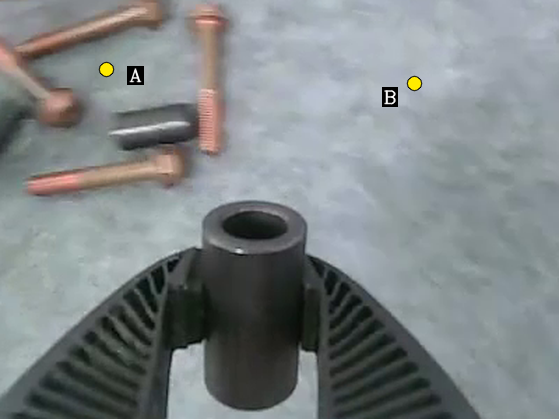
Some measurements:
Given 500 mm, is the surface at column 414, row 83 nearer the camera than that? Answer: Yes
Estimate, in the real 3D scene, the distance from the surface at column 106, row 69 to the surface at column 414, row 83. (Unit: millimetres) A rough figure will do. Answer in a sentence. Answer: The surface at column 106, row 69 and the surface at column 414, row 83 sit about 151 mm from each other.
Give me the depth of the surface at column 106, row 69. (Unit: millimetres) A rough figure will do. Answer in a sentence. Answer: From where the picture was taken, the surface at column 106, row 69 is about 313 mm away.
